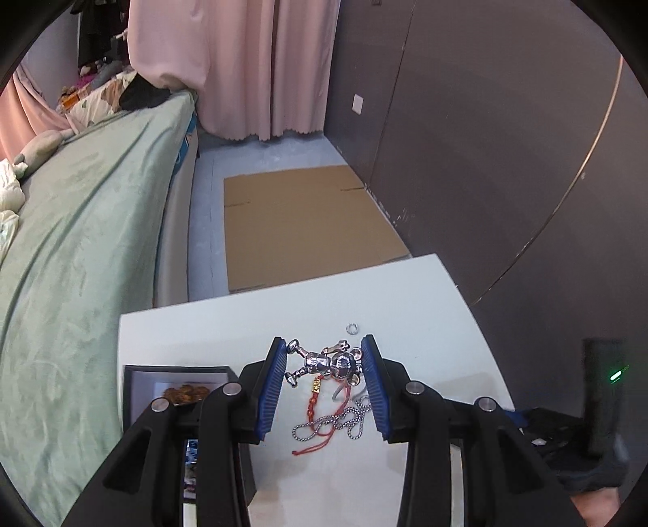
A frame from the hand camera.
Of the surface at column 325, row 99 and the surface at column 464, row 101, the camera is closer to the surface at column 464, row 101.
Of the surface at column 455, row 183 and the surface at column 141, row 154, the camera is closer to the surface at column 141, row 154.
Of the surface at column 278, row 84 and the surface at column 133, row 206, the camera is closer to the surface at column 133, row 206.
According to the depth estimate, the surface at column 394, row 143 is eighty-six centimetres from the camera.
